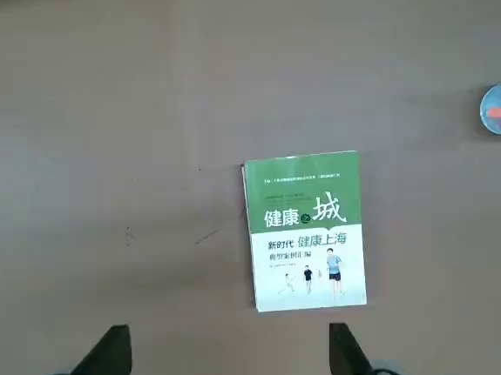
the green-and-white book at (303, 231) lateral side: right
